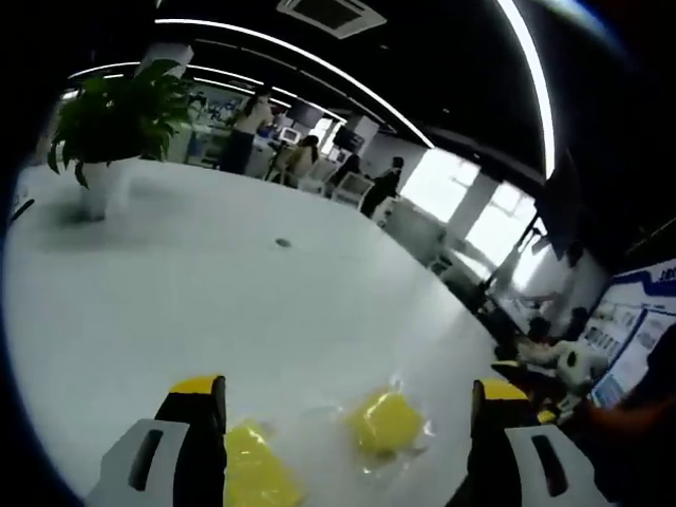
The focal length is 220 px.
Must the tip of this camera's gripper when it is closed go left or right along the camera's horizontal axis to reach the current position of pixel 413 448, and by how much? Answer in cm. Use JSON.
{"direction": "right", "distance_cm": 8.8}

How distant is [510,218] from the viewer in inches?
146.31

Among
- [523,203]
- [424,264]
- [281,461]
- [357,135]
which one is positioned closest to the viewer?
[281,461]

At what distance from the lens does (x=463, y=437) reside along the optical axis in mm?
267

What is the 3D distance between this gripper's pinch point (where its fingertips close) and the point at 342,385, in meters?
0.180

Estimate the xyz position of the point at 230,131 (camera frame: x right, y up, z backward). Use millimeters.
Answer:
(-1405, 1715, -1955)

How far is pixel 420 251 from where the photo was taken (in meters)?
1.606

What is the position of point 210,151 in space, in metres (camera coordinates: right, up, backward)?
(-1.795, 1.616, -2.143)

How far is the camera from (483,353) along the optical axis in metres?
0.567

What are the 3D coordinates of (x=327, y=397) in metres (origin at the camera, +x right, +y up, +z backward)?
(-0.027, -0.150, -0.249)

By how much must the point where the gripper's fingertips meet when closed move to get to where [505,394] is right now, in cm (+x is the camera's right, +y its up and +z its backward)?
(7.6, -0.5, 4.9)

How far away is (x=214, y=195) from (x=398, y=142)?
21.122 ft

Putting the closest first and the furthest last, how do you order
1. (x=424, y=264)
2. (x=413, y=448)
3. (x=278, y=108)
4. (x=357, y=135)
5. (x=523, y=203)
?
(x=413, y=448) < (x=424, y=264) < (x=357, y=135) < (x=523, y=203) < (x=278, y=108)

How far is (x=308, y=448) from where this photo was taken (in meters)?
0.180

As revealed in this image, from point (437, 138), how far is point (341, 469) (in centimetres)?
603.7

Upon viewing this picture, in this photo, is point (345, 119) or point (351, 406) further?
point (345, 119)

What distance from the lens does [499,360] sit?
1.872 feet

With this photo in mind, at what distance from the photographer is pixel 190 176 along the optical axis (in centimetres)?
57.2

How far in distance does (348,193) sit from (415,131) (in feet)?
9.279

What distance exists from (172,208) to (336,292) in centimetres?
43.9

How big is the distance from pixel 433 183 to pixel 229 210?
5465 millimetres

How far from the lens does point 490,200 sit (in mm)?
4012

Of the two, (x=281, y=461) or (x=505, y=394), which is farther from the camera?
(x=281, y=461)

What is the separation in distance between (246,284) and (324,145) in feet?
21.454

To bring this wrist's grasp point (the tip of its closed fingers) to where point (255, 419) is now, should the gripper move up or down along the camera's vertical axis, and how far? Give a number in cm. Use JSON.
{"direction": "down", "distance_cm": 9.6}

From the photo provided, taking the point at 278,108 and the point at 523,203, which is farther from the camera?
the point at 278,108

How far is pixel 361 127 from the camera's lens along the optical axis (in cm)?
531.7
